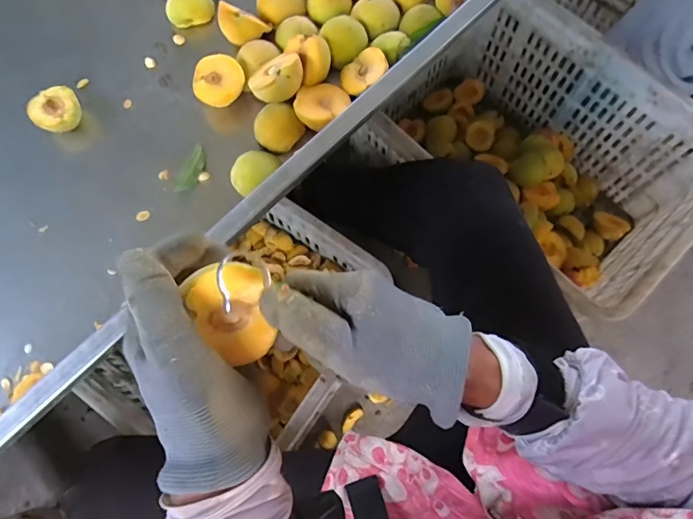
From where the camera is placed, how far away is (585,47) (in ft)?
2.33

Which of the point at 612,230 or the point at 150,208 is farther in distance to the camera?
the point at 612,230

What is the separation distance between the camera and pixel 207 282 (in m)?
0.25

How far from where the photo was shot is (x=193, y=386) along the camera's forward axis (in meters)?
0.23

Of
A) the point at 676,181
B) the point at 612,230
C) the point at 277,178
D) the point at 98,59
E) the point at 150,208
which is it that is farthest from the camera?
the point at 612,230

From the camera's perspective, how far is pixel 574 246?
0.84 m

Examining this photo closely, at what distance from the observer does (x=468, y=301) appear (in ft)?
1.82

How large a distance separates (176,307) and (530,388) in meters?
0.21

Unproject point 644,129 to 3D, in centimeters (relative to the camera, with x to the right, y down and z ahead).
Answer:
(50.0, -21.8, 74.8)

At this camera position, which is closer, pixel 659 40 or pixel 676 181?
pixel 659 40

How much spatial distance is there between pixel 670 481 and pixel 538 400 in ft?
0.33

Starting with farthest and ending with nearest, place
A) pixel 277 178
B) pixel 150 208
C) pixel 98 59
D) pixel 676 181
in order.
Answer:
pixel 676 181
pixel 98 59
pixel 150 208
pixel 277 178

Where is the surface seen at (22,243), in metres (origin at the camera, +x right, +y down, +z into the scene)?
(-0.356, -0.018, 0.489)

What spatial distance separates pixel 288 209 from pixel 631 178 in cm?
65.7

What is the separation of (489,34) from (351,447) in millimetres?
770

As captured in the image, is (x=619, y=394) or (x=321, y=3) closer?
(x=619, y=394)

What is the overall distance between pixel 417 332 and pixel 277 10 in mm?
481

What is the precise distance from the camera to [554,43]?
0.75m

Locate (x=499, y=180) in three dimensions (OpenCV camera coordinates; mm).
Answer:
(173, -90, 505)

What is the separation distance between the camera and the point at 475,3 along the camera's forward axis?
0.48m

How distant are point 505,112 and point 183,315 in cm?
89.2

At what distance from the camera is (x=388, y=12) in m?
0.54

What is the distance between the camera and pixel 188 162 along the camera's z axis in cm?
51.0
